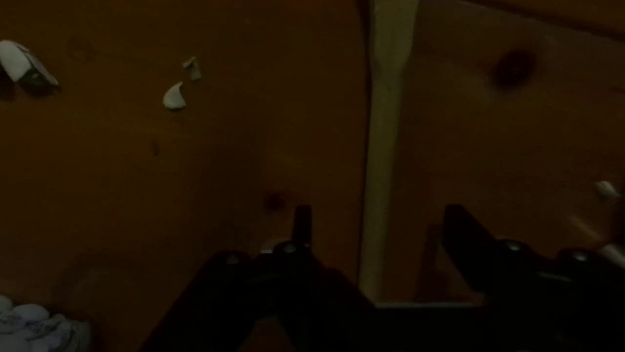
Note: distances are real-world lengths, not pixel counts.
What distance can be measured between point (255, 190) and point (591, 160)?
16.3 centimetres

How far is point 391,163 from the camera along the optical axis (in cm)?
16.6

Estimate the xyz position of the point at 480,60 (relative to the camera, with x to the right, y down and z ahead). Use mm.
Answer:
(69, -50, 150)

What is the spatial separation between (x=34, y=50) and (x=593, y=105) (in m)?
0.236

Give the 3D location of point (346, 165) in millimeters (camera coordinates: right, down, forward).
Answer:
(15, -6, 167)

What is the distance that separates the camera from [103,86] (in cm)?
14.5

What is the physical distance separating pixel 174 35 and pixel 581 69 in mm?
171

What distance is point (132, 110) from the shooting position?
0.493ft

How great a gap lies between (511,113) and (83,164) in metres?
0.193

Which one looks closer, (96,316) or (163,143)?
(163,143)

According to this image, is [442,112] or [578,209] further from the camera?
[578,209]

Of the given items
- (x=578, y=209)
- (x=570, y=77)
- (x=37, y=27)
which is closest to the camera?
(x=37, y=27)

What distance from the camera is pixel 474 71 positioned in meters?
0.152

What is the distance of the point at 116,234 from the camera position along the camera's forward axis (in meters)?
0.176

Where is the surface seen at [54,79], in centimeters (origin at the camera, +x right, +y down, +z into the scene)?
(-10.4, -4.0, 14.3)

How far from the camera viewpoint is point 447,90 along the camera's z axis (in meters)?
0.155

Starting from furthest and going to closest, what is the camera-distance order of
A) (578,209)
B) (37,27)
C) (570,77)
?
1. (578,209)
2. (570,77)
3. (37,27)

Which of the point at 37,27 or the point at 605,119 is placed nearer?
the point at 37,27

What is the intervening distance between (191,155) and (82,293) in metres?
0.102

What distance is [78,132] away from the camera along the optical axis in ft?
0.502

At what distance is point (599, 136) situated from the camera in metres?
0.170

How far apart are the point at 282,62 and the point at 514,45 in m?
0.096

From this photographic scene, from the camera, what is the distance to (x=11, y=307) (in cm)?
19.0
